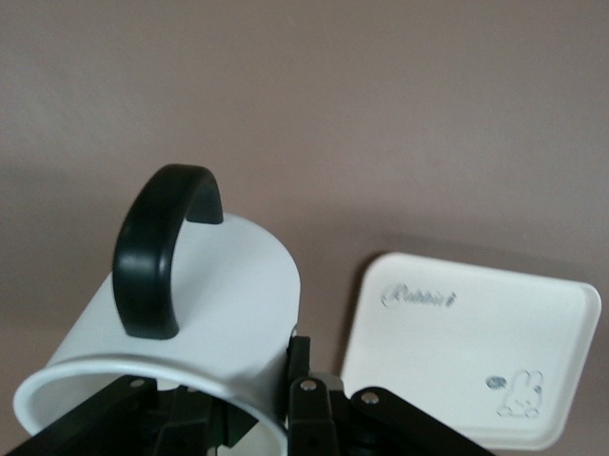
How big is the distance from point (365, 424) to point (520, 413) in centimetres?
46.6

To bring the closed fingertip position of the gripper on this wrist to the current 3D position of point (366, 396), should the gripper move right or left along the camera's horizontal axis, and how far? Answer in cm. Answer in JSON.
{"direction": "right", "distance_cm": 2.8}

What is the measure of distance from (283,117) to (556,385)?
1.527ft

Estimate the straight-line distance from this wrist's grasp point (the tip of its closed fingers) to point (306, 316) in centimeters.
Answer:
22.3

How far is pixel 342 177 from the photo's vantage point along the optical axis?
36.7cm

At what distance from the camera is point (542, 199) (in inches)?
16.17

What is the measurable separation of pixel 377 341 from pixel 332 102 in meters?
0.255

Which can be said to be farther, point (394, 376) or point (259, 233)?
point (394, 376)

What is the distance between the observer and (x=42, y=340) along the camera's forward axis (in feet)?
1.123

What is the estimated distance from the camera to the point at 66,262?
1.097 feet

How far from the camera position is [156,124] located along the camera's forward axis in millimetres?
329

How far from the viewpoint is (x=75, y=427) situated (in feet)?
0.311

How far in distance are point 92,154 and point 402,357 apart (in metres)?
0.374

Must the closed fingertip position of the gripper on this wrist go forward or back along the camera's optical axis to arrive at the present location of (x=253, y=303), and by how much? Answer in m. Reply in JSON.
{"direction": "back", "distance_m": 0.027}

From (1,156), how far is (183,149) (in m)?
0.149

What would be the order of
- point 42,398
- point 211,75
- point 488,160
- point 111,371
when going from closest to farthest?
point 111,371 < point 42,398 < point 211,75 < point 488,160

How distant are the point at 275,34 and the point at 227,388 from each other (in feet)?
1.043

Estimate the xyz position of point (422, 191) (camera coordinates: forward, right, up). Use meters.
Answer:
(0.384, 0.119, 0.043)

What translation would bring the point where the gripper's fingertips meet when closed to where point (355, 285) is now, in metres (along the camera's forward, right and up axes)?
(0.225, 0.061, 0.006)

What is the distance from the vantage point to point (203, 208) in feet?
0.494

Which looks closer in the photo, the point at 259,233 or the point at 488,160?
the point at 259,233

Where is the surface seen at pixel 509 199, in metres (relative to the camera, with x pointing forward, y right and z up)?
(0.403, 0.222, 0.036)

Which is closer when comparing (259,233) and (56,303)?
(259,233)

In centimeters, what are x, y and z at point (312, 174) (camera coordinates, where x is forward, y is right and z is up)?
(36.1, 0.5, 5.7)

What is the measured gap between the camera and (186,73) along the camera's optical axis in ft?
1.068

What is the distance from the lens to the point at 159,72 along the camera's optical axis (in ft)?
1.055

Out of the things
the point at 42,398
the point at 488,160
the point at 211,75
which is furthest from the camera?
the point at 488,160
